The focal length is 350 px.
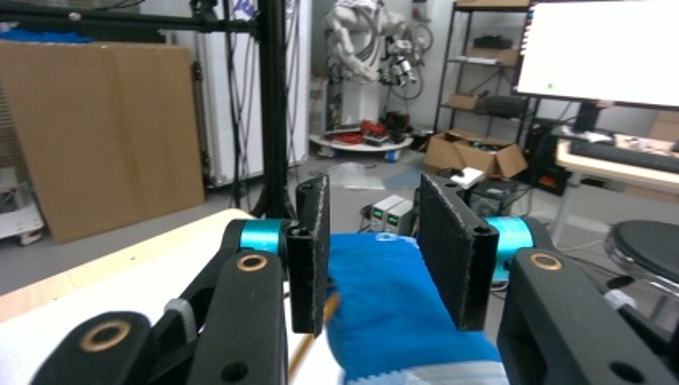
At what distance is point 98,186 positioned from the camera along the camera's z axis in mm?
1678

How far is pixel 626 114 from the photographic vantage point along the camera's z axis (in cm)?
229.3

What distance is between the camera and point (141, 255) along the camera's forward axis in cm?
60.1

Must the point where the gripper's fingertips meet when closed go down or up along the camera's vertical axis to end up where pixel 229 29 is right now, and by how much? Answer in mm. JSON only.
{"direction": "up", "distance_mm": 566}

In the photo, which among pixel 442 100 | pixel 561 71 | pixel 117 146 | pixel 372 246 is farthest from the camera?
pixel 442 100

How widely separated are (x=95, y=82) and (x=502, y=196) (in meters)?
1.916

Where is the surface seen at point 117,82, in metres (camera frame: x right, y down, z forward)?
(-1.016, -0.501, 1.584)

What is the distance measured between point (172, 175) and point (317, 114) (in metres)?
1.543

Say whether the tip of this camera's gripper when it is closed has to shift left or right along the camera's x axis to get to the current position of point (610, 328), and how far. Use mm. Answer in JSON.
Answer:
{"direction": "right", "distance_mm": 31}

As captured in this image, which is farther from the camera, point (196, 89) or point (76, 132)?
point (196, 89)

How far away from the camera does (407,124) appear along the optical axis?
3344 mm

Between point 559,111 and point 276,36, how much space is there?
2.364m

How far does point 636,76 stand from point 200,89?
194.4 cm

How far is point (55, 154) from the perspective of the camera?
1.518m

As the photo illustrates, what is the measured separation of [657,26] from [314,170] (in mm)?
2065

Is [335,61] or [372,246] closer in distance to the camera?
[372,246]

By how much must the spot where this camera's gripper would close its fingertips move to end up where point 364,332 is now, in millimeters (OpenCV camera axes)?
(1, 47, 21)

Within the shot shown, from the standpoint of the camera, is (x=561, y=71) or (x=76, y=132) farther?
(x=76, y=132)

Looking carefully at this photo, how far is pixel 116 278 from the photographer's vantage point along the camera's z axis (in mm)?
514

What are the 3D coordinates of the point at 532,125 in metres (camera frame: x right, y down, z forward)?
(1.490, -0.509, 2.673)

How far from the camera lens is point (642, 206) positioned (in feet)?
5.038

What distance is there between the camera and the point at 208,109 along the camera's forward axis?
6.174ft

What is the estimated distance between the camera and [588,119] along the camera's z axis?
4.819 feet

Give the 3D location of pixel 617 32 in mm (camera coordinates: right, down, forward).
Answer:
(1013, -580, 1261)

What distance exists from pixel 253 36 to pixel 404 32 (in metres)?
2.291

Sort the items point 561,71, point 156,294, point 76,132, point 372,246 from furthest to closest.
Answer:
point 76,132 > point 561,71 > point 156,294 > point 372,246

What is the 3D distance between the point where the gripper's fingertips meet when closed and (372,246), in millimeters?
64
